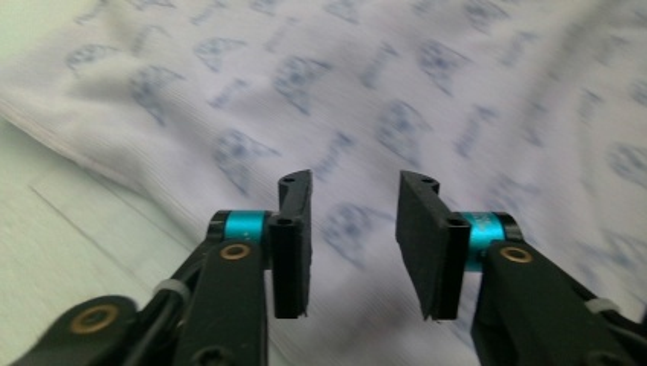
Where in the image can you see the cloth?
(426, 92)

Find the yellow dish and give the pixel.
Not in this picture

